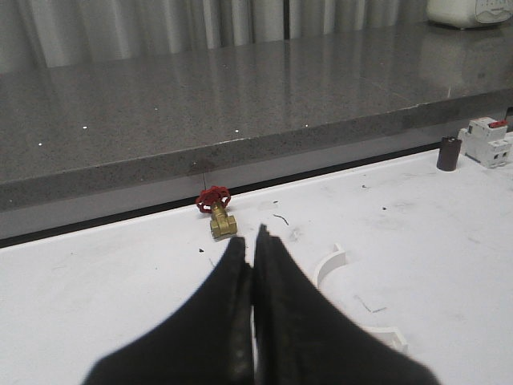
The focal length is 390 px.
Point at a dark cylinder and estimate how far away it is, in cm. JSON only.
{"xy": [451, 144], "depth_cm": 64.0}
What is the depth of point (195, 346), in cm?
6.7
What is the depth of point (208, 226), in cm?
56.5
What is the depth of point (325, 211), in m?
0.582
